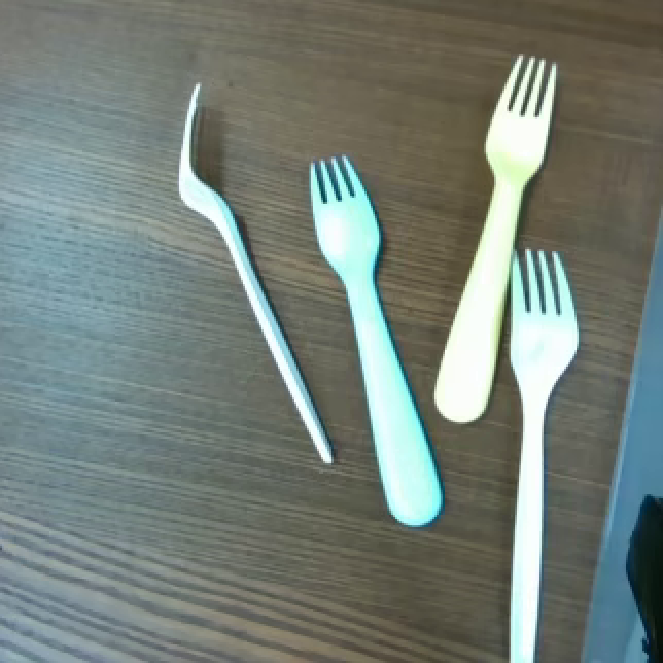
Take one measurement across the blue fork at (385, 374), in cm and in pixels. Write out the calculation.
Physical size ≈ 15.6 cm
Edges: (329, 160), (424, 523)
Apparent size = √((424 − 329)² + (523 − 160)²) = 375 px
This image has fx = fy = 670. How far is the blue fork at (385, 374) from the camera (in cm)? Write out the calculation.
Distance = focal length × physical size / apparent size = 670 × 15.6 / 375 = 27.9 cm
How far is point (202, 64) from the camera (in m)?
0.303
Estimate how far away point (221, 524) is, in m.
0.269
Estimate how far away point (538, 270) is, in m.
0.283
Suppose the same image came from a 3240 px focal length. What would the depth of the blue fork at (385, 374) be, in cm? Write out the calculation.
Distance = focal length × physical size / apparent size = 3240 × 15.6 / 375 = 134.8 cm
